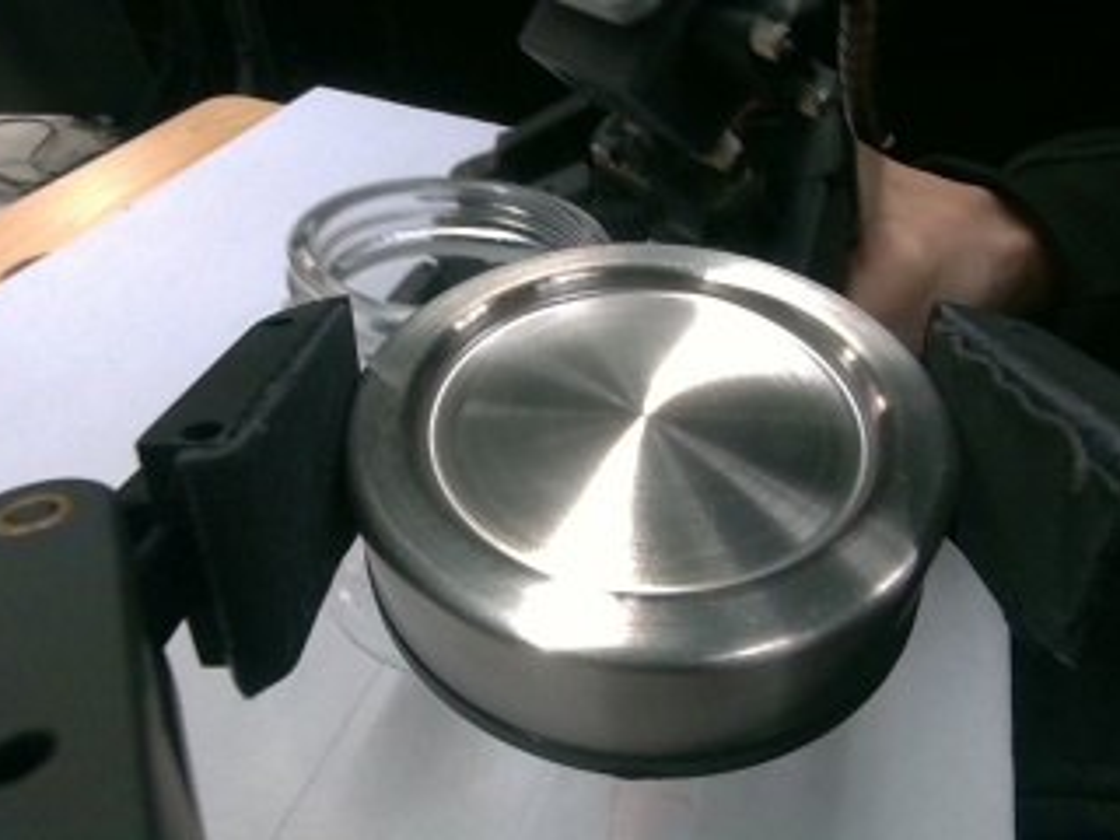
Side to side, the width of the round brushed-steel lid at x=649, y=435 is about 0.07 meters.
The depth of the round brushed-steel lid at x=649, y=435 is 0.10 meters.
